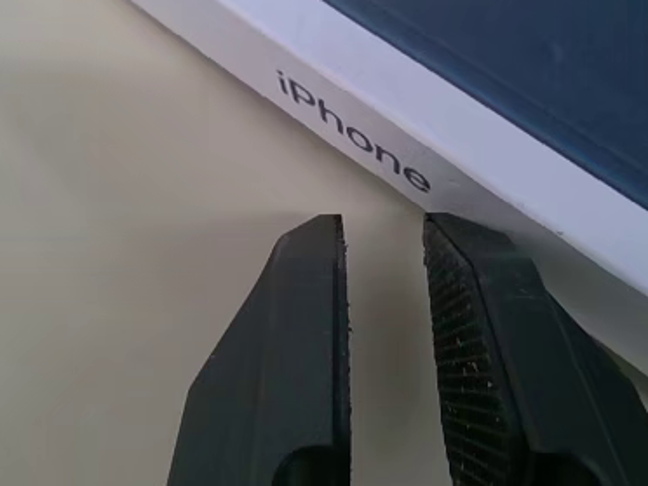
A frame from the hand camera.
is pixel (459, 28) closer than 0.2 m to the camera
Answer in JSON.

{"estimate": true}

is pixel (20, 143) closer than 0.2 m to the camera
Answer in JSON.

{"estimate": true}

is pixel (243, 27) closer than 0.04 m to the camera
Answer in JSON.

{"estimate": false}

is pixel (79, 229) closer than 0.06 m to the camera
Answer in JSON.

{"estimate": false}

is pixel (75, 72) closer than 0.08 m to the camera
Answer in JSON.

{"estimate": false}

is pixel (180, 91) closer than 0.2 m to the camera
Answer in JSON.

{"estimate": true}

